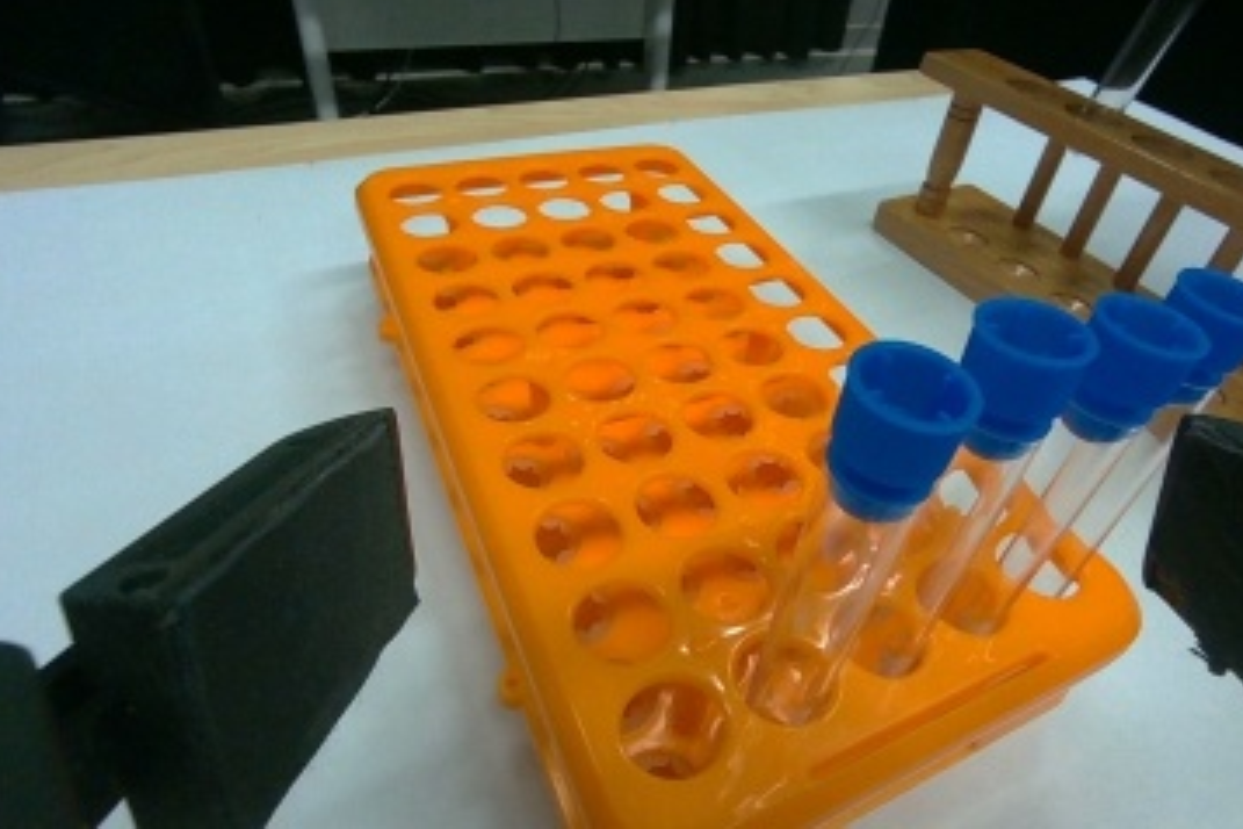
Q1. In which direction, left or right, would the blue cap located at 900,465 travel across the frame if it were brought toward the middle?
Options: right | left
A1. left

Q2. If you cut the picture in two and binned the half with the blue cap located at 900,465, which half, left or right, did you bin?
Options: left | right
A2. right

